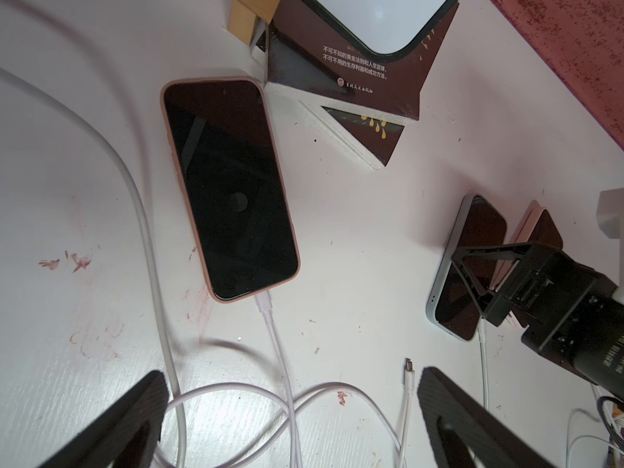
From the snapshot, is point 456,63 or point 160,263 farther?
point 456,63

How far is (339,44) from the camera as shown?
0.209 m

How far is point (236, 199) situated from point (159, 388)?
5.04 inches

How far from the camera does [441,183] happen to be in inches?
12.00

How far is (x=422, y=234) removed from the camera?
0.291m

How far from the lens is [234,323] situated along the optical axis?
0.651ft

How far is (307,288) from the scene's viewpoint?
0.227m

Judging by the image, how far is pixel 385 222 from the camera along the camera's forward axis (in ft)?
0.875

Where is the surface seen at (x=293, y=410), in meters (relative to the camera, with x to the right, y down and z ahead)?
(-0.016, 0.137, 0.218)

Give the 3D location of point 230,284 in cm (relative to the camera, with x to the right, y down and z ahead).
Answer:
(-6.0, 3.5, 18.9)

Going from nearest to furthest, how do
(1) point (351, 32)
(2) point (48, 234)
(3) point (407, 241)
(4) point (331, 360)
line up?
1. (2) point (48, 234)
2. (1) point (351, 32)
3. (4) point (331, 360)
4. (3) point (407, 241)

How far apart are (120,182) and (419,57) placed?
0.273 m

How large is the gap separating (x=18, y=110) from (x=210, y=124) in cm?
10.8

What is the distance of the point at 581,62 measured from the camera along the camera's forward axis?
0.436 m

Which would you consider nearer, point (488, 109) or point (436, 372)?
point (436, 372)

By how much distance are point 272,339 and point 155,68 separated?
0.676 ft

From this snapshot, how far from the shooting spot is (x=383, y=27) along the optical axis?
0.597 ft

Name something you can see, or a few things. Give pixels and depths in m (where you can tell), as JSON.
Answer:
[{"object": "pink-cased phone", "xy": [229, 190], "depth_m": 0.189}, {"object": "white charging cable", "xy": [273, 340]}]
